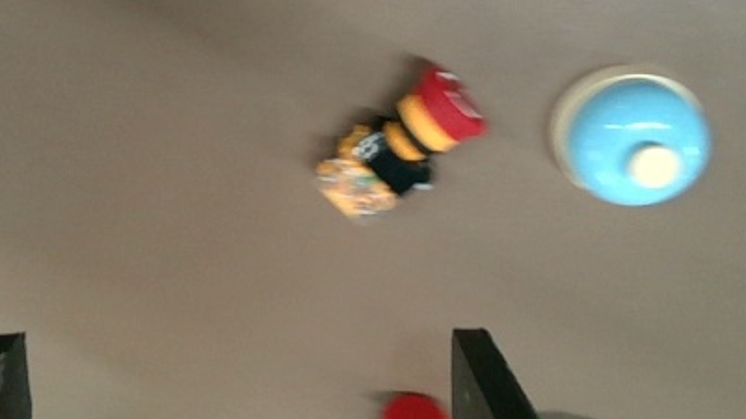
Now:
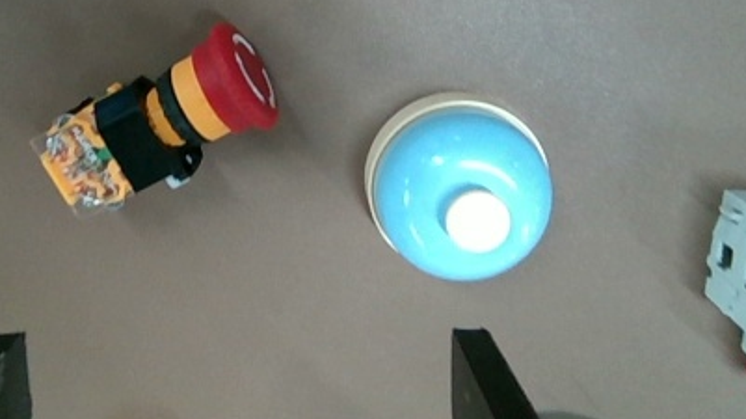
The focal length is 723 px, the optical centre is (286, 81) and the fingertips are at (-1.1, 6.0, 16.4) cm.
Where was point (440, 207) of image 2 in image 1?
[622, 161]
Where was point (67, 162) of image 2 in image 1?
[342, 190]
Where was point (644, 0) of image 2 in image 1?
out of view
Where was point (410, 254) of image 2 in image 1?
[604, 195]
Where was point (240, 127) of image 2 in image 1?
[460, 137]
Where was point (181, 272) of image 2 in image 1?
[432, 240]
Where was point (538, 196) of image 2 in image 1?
[695, 132]
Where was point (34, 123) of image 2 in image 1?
[302, 164]
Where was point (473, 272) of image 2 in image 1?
[656, 197]
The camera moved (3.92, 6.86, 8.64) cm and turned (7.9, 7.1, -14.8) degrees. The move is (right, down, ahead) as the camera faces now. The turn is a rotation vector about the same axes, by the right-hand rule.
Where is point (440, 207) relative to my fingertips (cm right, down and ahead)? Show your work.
Match in image 1: (622, 161)
Lens distortion: small
With the camera's turn undone = (622, 161) rotated by (-7.9, -7.1, 14.8) degrees = (485, 329)
Shift in y = 329 − 207 = 122 px
Pixels from centre = 329 − 81 = 248 px
Depth = (focal length × move down − pixels from centre × move ahead) ÷ shift = (723 × 6.86 − 248 × 8.64) ÷ 122 = (4959.78 − 2142.72) ÷ 122 = 2817.06 ÷ 122 = 23.1 cm
Right of the camera = (x − centre x) × depth ÷ focal length = (440 − 286) × 23.1 ÷ 723 = 4.9 cm
Down from the camera = (y − centre y) × depth ÷ focal length = (207 − 81) × 23.1 ÷ 723 = 4.0 cm
From the fingertips = (right, down, depth) − fingertips = (4.9, 4.0, 23.1) − (-1.1, 6.0, 16.4) = (6.0, -2.0, 6.7) cm
Between the fingers? no
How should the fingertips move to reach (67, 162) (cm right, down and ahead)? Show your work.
Match in image 1: (342, 190)
Lens distortion: small
With the camera's turn undone = (342, 190) rotated by (-7.9, -7.1, 14.8) degrees = (210, 293)
Shift in x = 210 − 67 = 143 px
Pixels from centre = 210 − 286 = -76 px
Depth = (focal length × move right − pixels from centre × move ahead) ÷ shift = (723 × 3.92 − (-76) × 8.64) ÷ 143 = (2834.16 − (-656.64)) ÷ 143 = 3490.8 ÷ 143 = 24.4 cm
Right of the camera = (x − centre x) × depth ÷ focal length = (67 − 286) × 24.4 ÷ 723 = -7.4 cm
Down from the camera = (y − centre y) × depth ÷ focal length = (162 − 81) × 24.4 ÷ 723 = 2.7 cm
From the fingertips = (right, down, depth) − fingertips = (-7.4, 2.7, 24.4) − (-1.1, 6.0, 16.4) = (-6.3, -3.3, 8.0) cm
Between the fingers? no
